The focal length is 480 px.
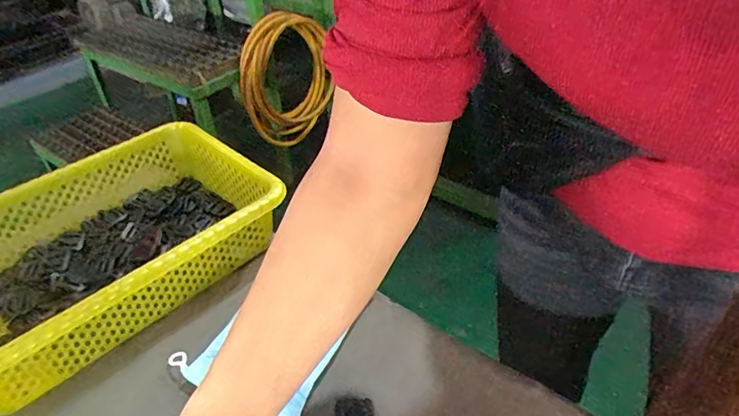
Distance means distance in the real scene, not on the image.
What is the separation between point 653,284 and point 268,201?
38.3cm

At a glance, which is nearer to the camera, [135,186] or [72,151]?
[135,186]

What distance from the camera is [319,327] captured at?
327 millimetres

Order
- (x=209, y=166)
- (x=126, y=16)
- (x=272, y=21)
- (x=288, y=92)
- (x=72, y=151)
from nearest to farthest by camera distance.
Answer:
(x=209, y=166), (x=272, y=21), (x=288, y=92), (x=72, y=151), (x=126, y=16)

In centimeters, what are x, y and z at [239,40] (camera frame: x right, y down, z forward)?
(-56.9, -73.2, 207.3)

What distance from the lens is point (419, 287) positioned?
493 millimetres

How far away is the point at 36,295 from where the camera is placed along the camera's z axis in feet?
1.751

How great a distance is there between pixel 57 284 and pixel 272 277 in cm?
36.0

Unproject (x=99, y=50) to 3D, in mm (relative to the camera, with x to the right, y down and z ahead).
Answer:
(-990, -578, 1735)

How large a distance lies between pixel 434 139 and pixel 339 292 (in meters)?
0.119

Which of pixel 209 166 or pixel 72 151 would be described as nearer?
pixel 209 166

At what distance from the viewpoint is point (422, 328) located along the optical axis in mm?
484

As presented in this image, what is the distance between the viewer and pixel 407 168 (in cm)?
31.5

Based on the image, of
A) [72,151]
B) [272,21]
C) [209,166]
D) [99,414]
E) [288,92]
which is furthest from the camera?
[72,151]

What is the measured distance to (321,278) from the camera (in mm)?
321

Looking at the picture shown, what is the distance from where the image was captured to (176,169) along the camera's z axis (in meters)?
0.694

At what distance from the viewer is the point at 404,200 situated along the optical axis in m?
0.326

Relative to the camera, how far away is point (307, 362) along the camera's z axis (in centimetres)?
33.0

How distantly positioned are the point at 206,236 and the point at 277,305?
20.4 centimetres

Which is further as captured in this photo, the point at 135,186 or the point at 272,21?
the point at 272,21

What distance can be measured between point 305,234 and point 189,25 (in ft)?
7.316

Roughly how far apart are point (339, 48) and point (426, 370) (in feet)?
1.028

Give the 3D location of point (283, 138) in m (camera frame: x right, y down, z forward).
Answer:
(-0.279, -0.227, 1.557)
